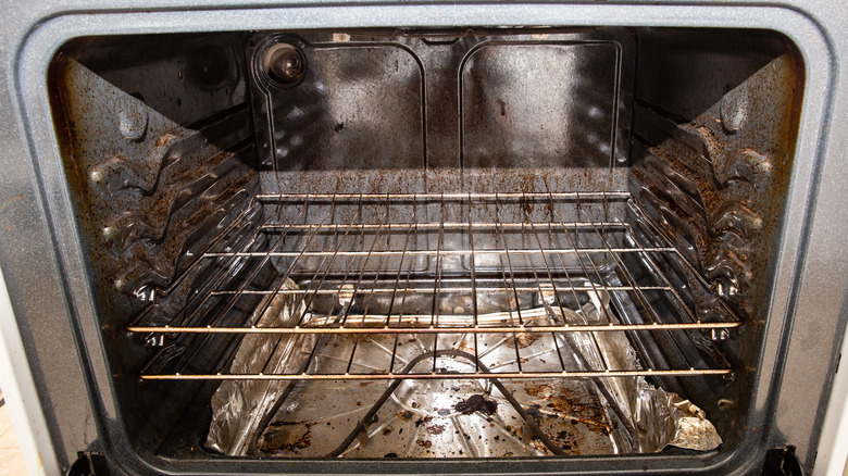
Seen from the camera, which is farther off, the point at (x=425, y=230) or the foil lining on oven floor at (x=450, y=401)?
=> The point at (x=425, y=230)
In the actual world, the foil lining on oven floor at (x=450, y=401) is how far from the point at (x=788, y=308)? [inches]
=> 11.5 in
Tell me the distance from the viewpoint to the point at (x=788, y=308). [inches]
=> 17.6 in
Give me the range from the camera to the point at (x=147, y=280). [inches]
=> 20.1 in
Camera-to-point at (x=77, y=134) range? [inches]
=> 17.8 in
